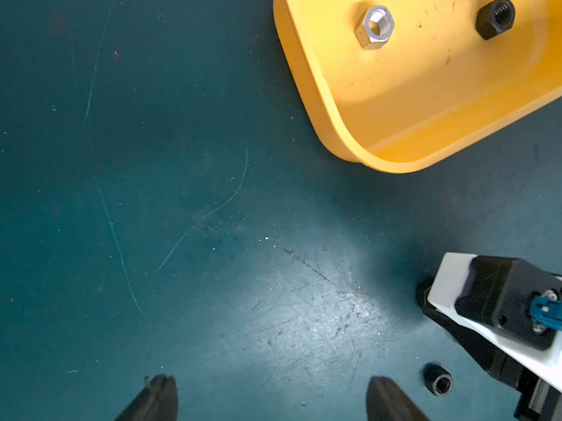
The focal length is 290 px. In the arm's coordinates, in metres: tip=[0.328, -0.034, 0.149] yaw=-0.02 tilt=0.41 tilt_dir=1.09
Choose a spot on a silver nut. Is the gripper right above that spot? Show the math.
Silver nut: at (375, 25)
Where the gripper would land: (238, 276)
Gap right in the picture ≈ 0.105 m
Gap up in the picture ≈ 0.180 m
Picture right, in the arm's axes = (cos(yaw), sin(yaw)) = (cos(-0.02), sin(-0.02)) = (1.000, -0.020)
Picture up, in the arm's axes = (-sin(yaw), cos(yaw)) = (0.020, 1.000)
Move = gap right * picture right + gap up * picture up = 0.105 * (1.000, -0.020) + 0.180 * (0.020, 1.000) = (0.109, 0.178) m
Target = tip + move = (0.328, -0.034) + (0.109, 0.178) = (0.437, 0.144) m
Length of the move = sqrt(0.109^2 + 0.178^2) = 0.209 m
Lined up (within 0.02 m)? 0.209 >= 0.02, so no
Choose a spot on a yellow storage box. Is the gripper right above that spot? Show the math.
Yellow storage box: at (426, 109)
Where the gripper would land: (238, 276)
Gap right in the picture ≈ 0.155 m
Gap up in the picture ≈ 0.124 m
Picture right, in the arm's axes = (cos(yaw), sin(yaw)) = (cos(-0.02), sin(-0.02)) = (1.000, -0.020)
Picture up, in the arm's axes = (-sin(yaw), cos(yaw)) = (0.020, 1.000)
Move = gap right * picture right + gap up * picture up = 0.155 * (1.000, -0.020) + 0.124 * (0.020, 1.000) = (0.157, 0.121) m
Target = tip + move = (0.328, -0.034) + (0.157, 0.121) = (0.485, 0.087) m
Length of the move = sqrt(0.157^2 + 0.121^2) = 0.198 m
Lined up (within 0.02 m)? 0.198 >= 0.02, so no
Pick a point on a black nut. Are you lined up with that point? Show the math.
Black nut: at (438, 379)
Where the gripper would land: (238, 276)
Gap right in the picture ≈ 0.178 m
Gap up in the picture ≈ -0.096 m
Picture right, in the arm's axes = (cos(yaw), sin(yaw)) = (cos(-0.02), sin(-0.02)) = (1.000, -0.020)
Picture up, in the arm's axes = (-sin(yaw), cos(yaw)) = (0.020, 1.000)
Move = gap right * picture right + gap up * picture up = 0.178 * (1.000, -0.020) + (-0.096) * (0.020, 1.000) = (0.176, -0.100) m
Target = tip + move = (0.328, -0.034) + (0.176, -0.100) = (0.504, -0.134) m
Length of the move = sqrt(0.176^2 + (-0.100)^2) = 0.202 m
Lined up (within 0.02 m)? 0.202 >= 0.02, so no
